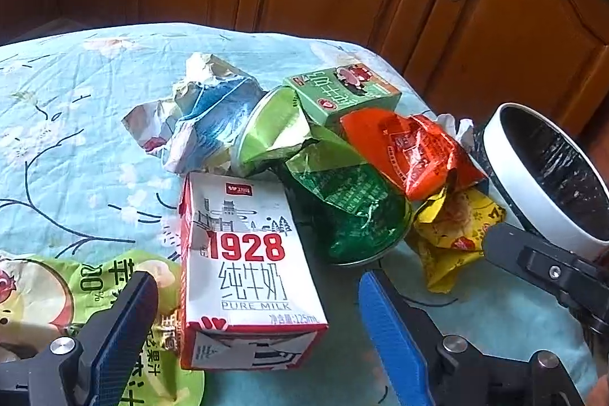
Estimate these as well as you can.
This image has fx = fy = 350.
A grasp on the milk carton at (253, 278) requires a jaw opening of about 4.2 cm.
